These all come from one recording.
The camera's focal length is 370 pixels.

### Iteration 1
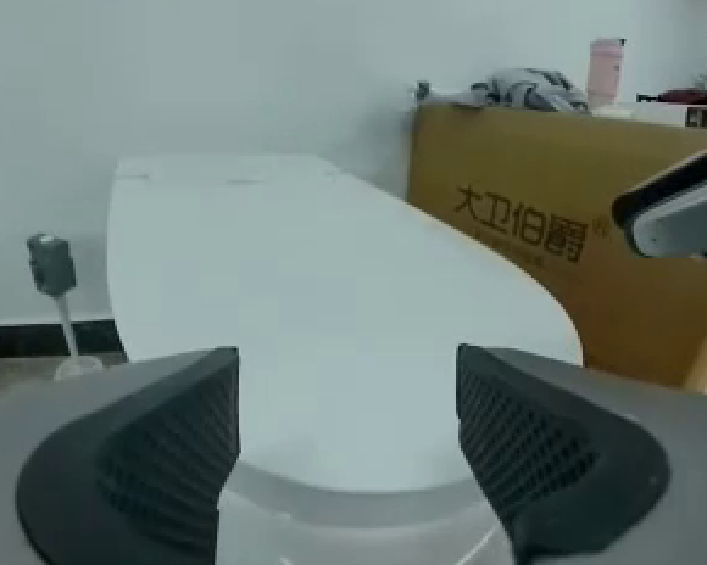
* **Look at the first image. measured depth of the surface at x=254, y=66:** 0.709 m.

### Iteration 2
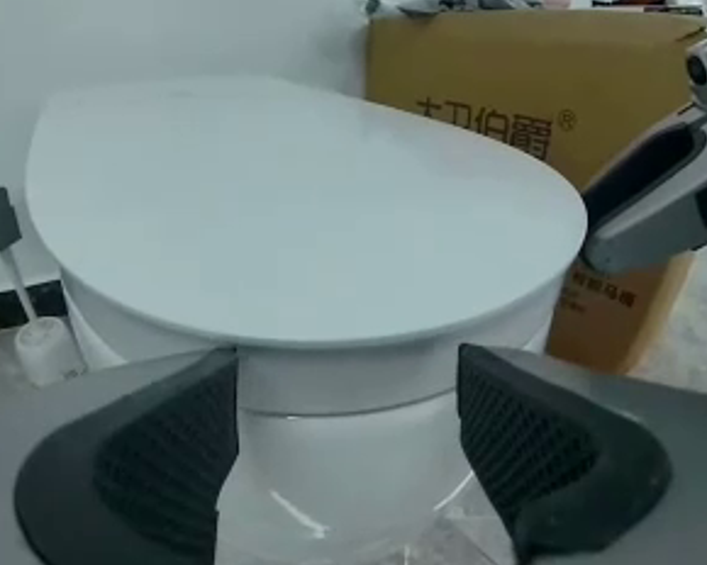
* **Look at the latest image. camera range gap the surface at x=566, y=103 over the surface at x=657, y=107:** 0.107 m.
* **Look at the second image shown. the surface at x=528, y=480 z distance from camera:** 0.077 m.
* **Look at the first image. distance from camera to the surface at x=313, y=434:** 0.178 m.
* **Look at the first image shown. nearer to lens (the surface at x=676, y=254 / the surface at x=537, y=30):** The surface at x=676, y=254.
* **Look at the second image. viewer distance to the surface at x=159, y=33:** 0.575 m.
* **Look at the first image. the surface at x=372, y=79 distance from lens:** 0.850 m.
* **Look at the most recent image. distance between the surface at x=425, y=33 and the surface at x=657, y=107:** 0.504 m.
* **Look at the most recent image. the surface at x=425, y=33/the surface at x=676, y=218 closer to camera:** The surface at x=676, y=218.
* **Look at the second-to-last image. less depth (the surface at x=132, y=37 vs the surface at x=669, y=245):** The surface at x=669, y=245.
